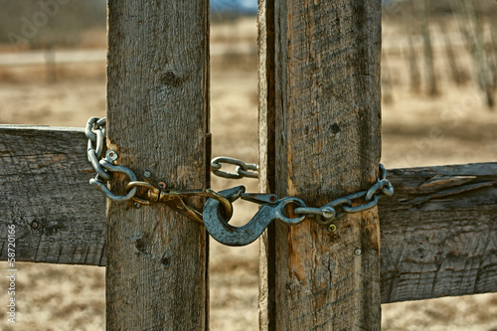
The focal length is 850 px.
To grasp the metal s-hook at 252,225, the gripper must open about 5.7 centimeters.
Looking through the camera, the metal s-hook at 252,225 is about 84.8 centimeters away.
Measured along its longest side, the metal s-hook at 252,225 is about 10.2 centimeters.
